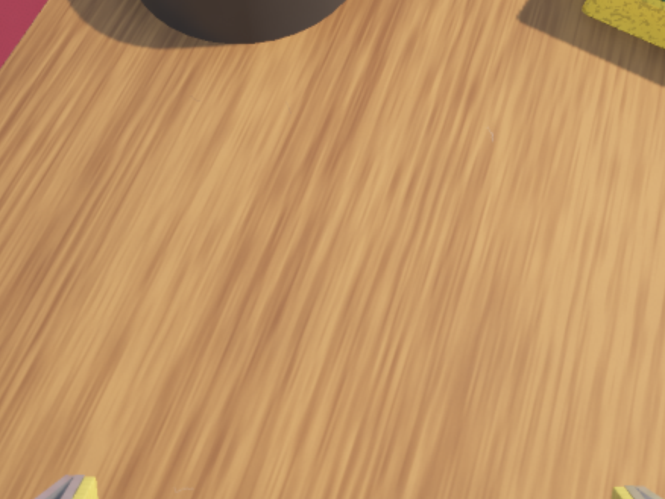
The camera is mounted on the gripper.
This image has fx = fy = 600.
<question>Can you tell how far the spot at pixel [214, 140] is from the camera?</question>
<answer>203 mm.</answer>
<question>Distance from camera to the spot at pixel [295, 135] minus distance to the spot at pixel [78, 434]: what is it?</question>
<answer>38 mm.</answer>
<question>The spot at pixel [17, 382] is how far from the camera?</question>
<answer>172 mm.</answer>
